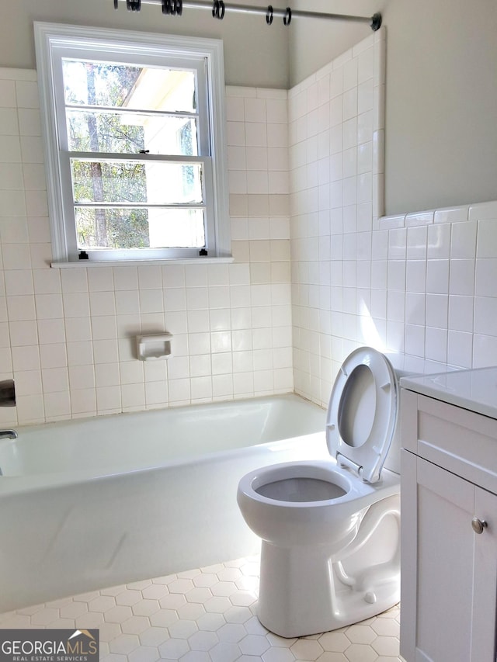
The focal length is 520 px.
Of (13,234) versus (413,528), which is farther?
(13,234)

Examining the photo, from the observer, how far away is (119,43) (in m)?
2.49

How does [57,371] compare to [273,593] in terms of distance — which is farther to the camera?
[57,371]

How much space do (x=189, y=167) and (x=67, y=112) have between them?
0.65m

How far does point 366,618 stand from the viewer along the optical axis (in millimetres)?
1797

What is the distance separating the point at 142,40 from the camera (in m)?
2.51

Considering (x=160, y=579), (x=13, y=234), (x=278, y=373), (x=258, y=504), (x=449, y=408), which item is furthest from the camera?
(x=278, y=373)

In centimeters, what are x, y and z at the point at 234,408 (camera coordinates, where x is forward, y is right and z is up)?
(280, -8, -42)

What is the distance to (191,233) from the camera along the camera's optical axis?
9.14 ft

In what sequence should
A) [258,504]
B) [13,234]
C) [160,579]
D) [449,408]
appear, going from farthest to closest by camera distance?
[13,234]
[160,579]
[258,504]
[449,408]

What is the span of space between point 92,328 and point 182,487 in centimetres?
99

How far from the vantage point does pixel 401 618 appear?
138cm

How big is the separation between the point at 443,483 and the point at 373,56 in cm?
169

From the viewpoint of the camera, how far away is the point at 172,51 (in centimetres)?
259

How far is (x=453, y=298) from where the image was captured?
1.72 m

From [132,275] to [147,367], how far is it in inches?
19.1

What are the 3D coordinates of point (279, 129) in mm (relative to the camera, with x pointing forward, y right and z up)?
(2812, 167, 1102)

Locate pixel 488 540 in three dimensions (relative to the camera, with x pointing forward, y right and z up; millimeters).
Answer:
(1074, 501, -437)

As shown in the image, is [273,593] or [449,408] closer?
[449,408]

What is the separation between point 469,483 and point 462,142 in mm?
1108

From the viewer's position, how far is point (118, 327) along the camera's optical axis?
8.67 ft

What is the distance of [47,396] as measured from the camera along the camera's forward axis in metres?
2.56

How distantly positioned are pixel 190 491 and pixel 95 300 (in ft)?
3.59
